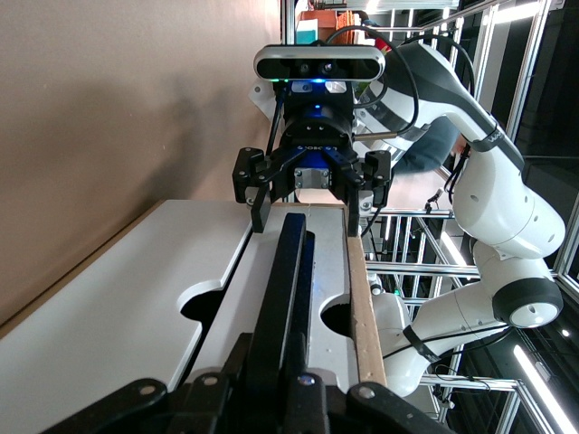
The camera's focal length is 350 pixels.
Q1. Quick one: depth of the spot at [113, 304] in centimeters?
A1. 21.3 centimeters.

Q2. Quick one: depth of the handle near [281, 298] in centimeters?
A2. 16.2 centimeters.

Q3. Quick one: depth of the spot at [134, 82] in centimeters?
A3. 31.9 centimeters.

